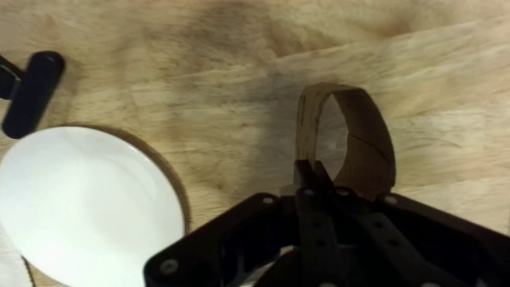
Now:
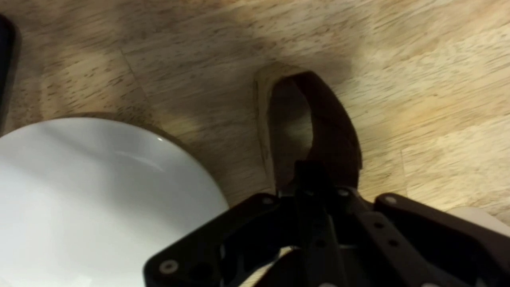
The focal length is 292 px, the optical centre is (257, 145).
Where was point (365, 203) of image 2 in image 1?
on the gripper
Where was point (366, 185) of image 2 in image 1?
hidden
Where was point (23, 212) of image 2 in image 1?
[36, 188]
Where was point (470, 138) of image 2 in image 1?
hidden
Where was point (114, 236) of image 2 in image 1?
[95, 222]
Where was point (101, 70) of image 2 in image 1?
[113, 99]
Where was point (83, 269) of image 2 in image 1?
[66, 243]
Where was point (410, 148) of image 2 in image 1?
hidden
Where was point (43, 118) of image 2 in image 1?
[68, 123]
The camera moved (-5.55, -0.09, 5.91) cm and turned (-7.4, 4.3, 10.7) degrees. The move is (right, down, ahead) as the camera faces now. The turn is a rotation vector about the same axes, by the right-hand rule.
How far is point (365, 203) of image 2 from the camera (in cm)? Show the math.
In image 1: it moves with the camera, so can't triangulate
Depth: about 12.7 cm
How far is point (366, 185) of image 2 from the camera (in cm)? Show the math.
In image 1: hidden, so can't triangulate
Depth: about 22.4 cm
